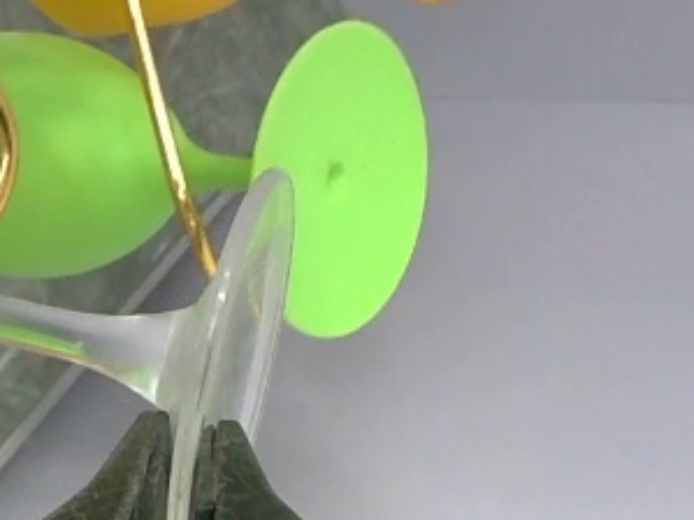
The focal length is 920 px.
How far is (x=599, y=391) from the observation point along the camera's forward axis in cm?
50.0

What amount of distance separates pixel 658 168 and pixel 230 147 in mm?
294

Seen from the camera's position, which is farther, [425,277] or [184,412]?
[425,277]

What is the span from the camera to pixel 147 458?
0.371 ft

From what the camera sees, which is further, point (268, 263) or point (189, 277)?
point (189, 277)

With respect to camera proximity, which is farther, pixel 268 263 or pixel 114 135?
pixel 114 135

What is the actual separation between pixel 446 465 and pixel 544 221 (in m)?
0.194

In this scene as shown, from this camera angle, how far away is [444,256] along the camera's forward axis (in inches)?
24.36

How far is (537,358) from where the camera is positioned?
0.530 metres

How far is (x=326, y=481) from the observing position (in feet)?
1.668

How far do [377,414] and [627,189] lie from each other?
0.730 ft

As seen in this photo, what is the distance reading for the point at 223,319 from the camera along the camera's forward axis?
6.11 inches

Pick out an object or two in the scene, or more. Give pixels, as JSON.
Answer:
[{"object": "green glass", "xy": [73, 154]}]

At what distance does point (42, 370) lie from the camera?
0.568 metres

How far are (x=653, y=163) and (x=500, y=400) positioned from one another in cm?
20.8

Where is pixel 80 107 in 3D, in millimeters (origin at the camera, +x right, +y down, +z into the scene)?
(-74, -42, 247)

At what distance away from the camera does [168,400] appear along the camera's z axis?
14.8 cm

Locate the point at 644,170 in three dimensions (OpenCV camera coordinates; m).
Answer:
(0.188, -0.056, 0.617)
